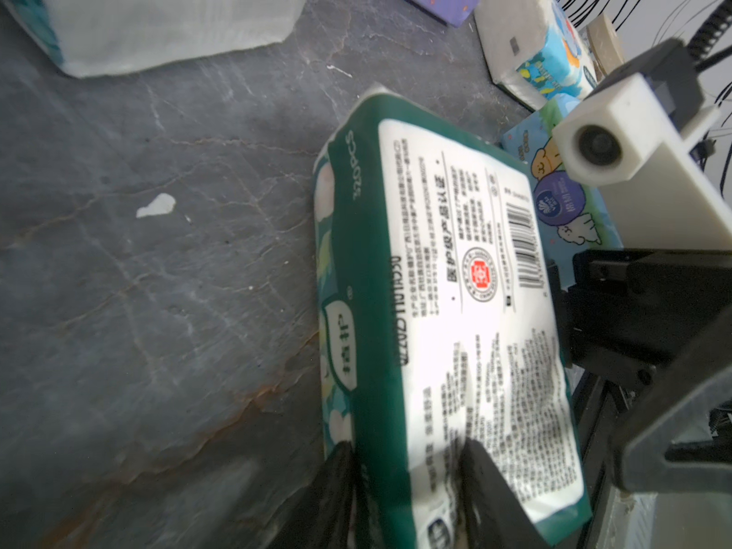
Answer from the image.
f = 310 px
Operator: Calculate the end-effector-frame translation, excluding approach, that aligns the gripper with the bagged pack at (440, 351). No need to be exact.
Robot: Right 1cm / up 3cm.
